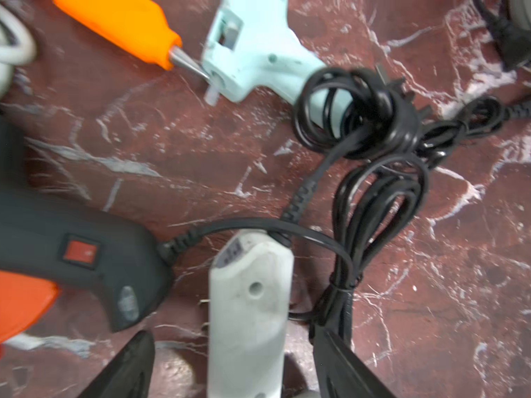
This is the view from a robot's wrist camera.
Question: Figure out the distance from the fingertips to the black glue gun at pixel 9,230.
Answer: The black glue gun at pixel 9,230 is 0.101 m away.

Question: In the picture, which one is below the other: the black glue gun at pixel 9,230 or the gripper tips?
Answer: The gripper tips appear below the black glue gun at pixel 9,230 in the picture.

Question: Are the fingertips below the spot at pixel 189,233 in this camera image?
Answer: Yes.

